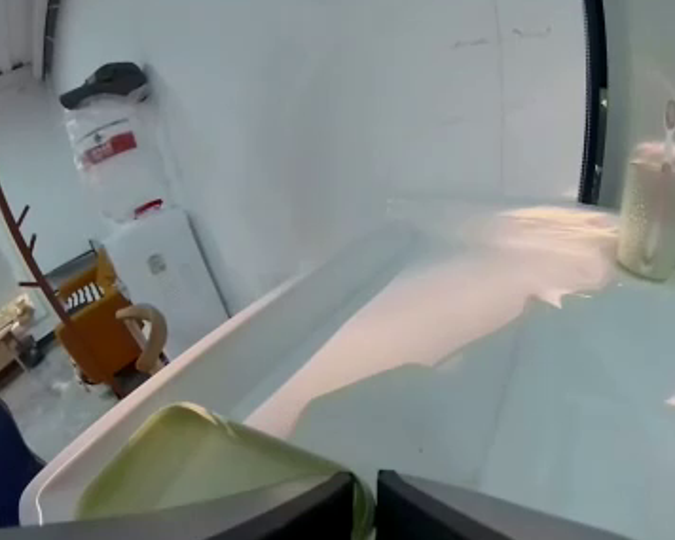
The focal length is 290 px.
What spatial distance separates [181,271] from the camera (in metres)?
0.998

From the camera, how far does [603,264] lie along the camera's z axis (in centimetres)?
23.0

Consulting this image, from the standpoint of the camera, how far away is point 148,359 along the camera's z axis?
0.472 meters

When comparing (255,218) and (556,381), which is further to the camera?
(255,218)

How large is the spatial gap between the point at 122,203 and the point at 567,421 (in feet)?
3.987

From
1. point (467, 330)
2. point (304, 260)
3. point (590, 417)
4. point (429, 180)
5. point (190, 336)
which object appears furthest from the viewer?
point (190, 336)

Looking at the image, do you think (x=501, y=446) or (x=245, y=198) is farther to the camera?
(x=245, y=198)

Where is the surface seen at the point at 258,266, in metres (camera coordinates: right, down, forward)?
(-0.231, -0.015, 0.844)

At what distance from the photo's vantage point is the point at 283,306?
253 millimetres

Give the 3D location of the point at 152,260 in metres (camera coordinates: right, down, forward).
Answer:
(-0.633, -0.054, 0.924)

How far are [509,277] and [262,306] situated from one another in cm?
24.3

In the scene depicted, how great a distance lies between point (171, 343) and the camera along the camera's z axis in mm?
1012

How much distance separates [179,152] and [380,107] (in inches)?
29.00

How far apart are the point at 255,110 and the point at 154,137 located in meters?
0.561

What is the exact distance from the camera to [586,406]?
12.3 centimetres

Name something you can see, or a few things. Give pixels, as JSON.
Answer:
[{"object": "dish", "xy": [190, 453]}]

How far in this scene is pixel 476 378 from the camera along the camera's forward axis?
16.1 centimetres

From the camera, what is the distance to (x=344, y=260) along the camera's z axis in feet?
1.064
